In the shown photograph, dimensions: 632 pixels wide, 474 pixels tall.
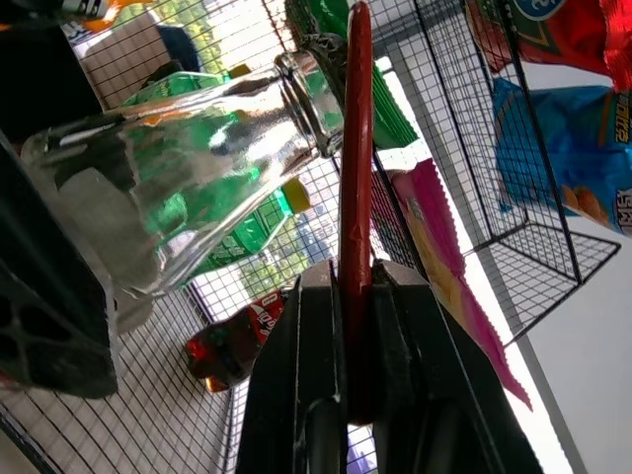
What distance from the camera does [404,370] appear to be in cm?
6.2

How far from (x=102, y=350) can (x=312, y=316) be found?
0.136 ft

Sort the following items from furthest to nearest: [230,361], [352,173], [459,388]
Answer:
[230,361], [352,173], [459,388]

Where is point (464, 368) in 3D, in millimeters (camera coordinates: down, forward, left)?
(21, 62, -24)

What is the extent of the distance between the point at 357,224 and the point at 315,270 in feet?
0.04

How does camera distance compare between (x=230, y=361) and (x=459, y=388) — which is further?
(x=230, y=361)

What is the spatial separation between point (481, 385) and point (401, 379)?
0.01 m

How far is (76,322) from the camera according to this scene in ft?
0.23

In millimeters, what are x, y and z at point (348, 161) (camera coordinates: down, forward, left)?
(-16, 83, -8)

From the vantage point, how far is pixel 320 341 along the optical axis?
65 mm

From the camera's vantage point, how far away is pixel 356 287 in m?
0.08

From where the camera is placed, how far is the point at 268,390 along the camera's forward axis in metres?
0.06

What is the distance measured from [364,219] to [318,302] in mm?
21

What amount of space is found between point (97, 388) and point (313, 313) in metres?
0.05

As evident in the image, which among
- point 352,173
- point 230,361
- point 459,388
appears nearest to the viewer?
point 459,388

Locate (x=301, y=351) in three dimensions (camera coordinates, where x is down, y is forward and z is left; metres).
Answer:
(0.019, 0.064, 0.002)

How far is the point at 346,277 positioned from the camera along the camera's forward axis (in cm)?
7.8

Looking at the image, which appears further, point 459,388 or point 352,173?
point 352,173

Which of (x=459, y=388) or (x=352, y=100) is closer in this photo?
(x=459, y=388)

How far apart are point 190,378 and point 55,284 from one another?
1.132 feet

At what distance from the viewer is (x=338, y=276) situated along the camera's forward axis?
0.08 m

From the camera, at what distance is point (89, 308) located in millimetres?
70

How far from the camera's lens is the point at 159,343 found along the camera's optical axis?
0.36 metres
